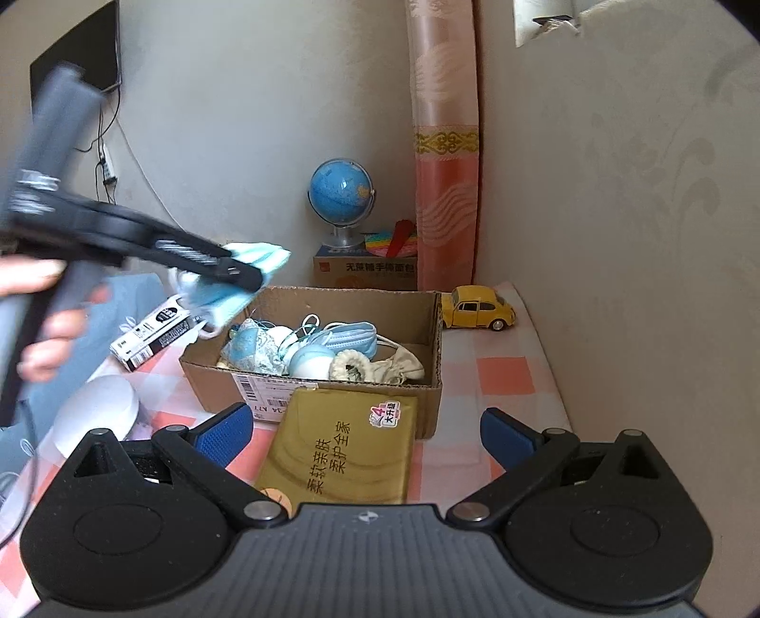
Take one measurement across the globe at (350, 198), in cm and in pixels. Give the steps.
Actual size ≈ 19.1 cm
Edges: (316, 213), (374, 189)
Apparent size = √((374 - 316)² + (213 - 189)²) = 63 px
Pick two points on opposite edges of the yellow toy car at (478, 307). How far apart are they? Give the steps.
Actual size ≈ 5.0 cm
Edges: (477, 327), (480, 285)
Apparent size = √((480 - 477)² + (327 - 285)²) = 42 px
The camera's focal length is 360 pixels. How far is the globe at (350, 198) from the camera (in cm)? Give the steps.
Depth = focal length × actual size / apparent size = 360 × 19.1 / 63 = 109.1 cm
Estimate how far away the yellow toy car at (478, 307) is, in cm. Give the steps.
Depth = focal length × actual size / apparent size = 360 × 5.0 / 42 = 42.9 cm
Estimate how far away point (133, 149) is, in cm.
110.2
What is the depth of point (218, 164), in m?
1.149
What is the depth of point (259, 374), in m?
0.272
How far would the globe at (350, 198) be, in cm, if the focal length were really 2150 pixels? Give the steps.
Depth = focal length × actual size / apparent size = 2150 × 19.1 / 63 = 651.8 cm
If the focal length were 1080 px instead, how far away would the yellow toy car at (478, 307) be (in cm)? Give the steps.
Depth = focal length × actual size / apparent size = 1080 × 5.0 / 42 = 128.6 cm
